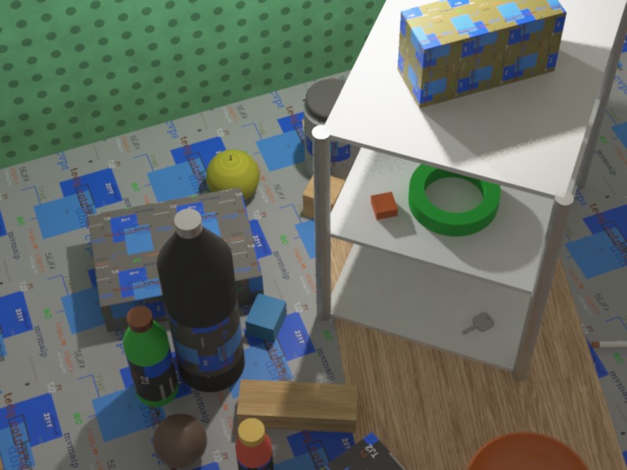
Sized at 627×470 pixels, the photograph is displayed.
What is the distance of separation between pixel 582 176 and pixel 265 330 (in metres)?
0.519

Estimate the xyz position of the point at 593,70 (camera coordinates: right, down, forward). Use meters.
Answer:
(0.321, -0.189, 1.327)

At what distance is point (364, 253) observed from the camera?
5.323 ft

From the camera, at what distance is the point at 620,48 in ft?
4.821

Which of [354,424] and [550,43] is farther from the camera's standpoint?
[354,424]

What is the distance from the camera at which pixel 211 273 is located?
4.309 ft

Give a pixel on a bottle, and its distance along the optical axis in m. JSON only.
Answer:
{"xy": [150, 359], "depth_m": 1.397}

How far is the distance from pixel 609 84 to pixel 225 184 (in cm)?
54.2

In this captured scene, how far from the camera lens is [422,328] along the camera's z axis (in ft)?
5.074

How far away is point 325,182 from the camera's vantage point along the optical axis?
52.40 inches

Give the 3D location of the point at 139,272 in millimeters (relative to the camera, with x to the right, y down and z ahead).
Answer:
(-232, 50, 1541)

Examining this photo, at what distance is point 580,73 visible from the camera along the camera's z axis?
1.324 metres

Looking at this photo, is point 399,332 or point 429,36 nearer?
point 429,36

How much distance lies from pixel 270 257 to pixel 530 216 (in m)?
0.390

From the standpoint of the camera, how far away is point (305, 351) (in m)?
1.537

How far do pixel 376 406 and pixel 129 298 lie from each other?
35.1 centimetres

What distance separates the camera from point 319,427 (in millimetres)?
1457

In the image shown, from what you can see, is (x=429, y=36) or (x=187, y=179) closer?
(x=429, y=36)
